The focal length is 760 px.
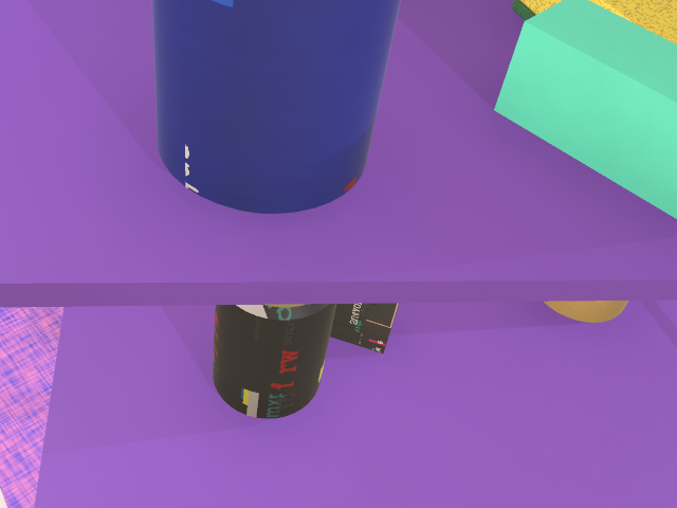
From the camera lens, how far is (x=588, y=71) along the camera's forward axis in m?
0.295

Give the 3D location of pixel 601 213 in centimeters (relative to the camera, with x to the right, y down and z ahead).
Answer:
(10.2, -1.6, 29.5)

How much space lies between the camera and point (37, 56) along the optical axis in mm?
314

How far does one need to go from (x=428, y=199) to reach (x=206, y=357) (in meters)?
0.260

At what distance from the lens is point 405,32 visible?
370mm

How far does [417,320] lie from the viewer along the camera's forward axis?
54.7cm

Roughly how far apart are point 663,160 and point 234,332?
236mm

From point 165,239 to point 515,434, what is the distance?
317 millimetres

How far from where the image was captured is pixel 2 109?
0.943 feet

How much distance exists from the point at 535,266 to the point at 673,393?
1.067 feet

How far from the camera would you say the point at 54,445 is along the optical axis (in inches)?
17.46

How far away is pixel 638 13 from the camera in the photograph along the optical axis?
34.3 centimetres

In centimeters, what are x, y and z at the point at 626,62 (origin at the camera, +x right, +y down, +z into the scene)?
(11.1, -7.4, 29.2)

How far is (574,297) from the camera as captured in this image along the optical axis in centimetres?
27.4

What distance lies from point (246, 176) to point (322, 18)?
0.060 m

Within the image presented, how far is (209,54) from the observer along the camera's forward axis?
221 mm

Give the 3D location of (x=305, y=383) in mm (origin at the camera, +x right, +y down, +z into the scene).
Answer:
(-20, 77, 455)
